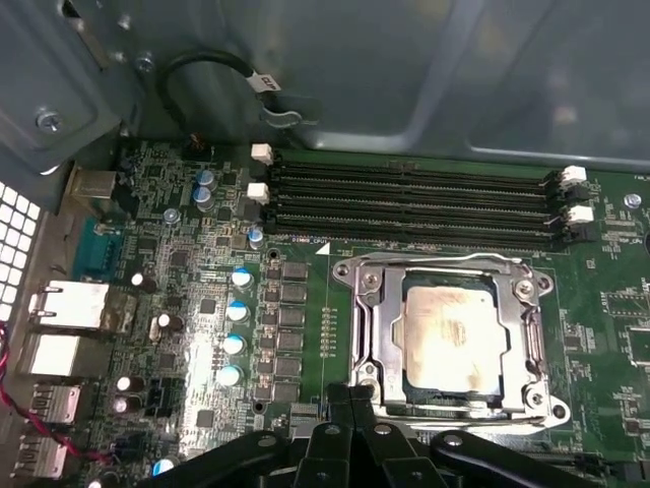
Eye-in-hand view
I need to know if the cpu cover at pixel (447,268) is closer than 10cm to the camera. no
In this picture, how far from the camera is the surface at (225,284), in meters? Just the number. 0.180
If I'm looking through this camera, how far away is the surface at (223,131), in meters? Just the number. 0.196
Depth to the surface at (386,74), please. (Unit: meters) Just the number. 0.160
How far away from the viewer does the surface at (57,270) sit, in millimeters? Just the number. 158
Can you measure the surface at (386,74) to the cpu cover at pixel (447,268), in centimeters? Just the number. 8.8
